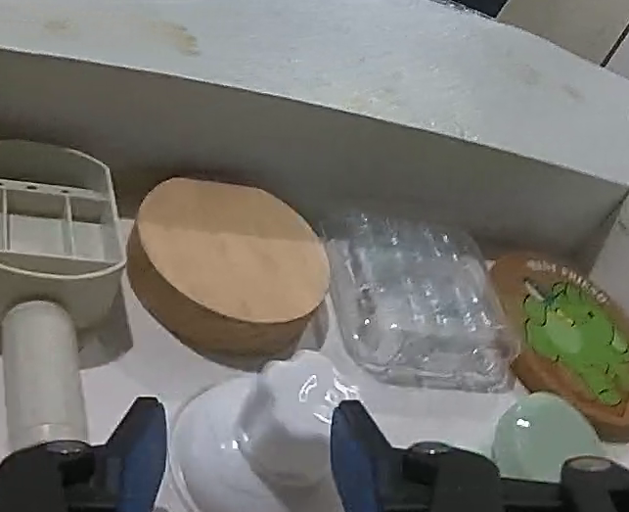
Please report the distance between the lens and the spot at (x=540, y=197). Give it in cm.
32.6
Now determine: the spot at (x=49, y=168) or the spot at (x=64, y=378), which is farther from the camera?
spot at (x=49, y=168)
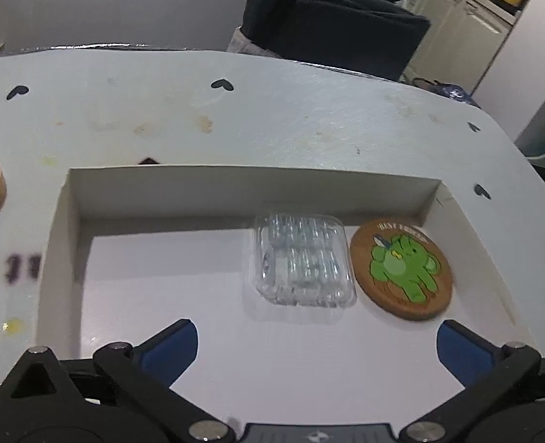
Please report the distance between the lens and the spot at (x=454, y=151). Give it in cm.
46.7
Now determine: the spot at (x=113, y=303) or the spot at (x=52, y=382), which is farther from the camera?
spot at (x=113, y=303)
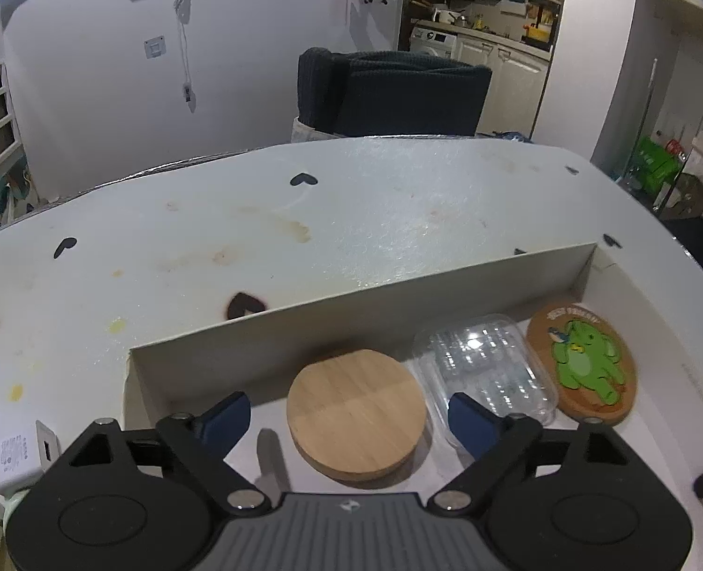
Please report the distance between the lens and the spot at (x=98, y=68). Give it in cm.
60.6
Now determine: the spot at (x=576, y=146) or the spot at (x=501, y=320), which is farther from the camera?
spot at (x=576, y=146)
